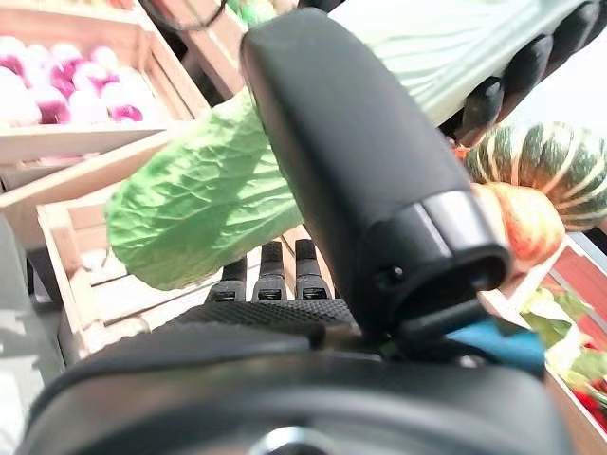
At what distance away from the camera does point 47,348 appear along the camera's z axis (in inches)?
25.48

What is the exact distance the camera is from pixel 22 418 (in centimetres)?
55.6

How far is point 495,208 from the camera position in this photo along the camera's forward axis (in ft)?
1.244

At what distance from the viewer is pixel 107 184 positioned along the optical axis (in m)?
0.488

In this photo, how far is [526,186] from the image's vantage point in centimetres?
44.1

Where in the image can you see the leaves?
(199, 208)

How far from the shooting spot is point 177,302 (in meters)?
0.494

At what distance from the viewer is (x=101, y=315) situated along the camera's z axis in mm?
439

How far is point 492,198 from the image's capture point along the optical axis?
0.386 m
